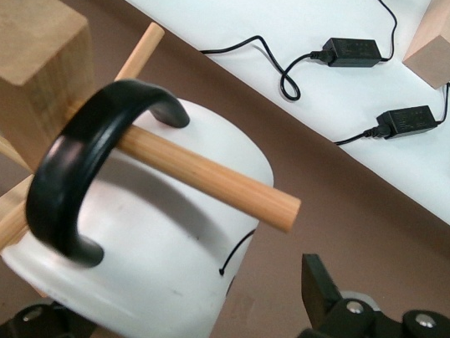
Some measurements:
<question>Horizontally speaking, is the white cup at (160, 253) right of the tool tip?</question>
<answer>no</answer>
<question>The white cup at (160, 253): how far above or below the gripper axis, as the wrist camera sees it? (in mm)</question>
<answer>up by 28</answer>
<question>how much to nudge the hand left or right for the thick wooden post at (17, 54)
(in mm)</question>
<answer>left by 38</answer>
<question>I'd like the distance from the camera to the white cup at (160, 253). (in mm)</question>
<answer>112</answer>
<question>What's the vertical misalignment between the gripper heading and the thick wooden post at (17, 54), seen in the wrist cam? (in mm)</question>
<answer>up by 90</answer>
